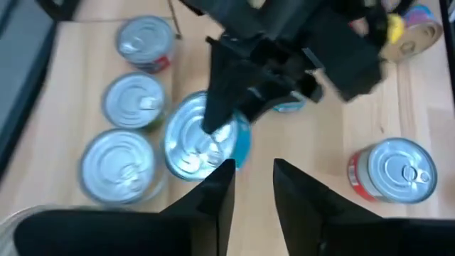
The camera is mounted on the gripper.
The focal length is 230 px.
If the hand sits mid-frame, which side of it, left or right, has more room to spare because of the lid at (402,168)?
(A) right
(B) left
B
Coming at the lid from the side opposite the gripper: is that from the right or left in the image?
(A) right
(B) left
A
